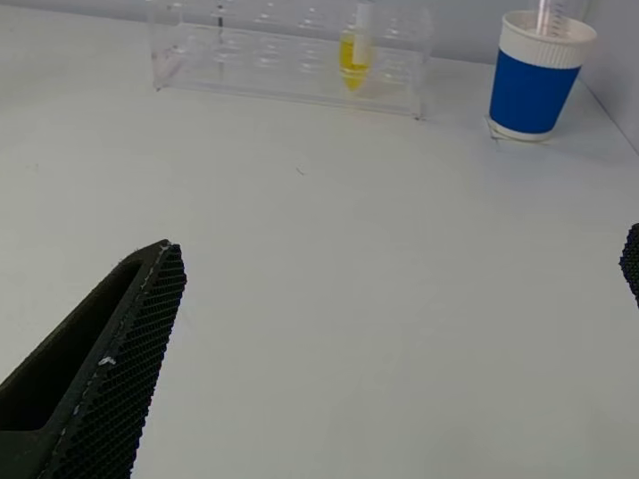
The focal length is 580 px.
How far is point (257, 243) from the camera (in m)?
0.351
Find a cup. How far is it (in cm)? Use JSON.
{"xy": [542, 59], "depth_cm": 45.6}
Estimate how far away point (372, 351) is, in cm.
29.4
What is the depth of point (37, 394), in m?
0.086
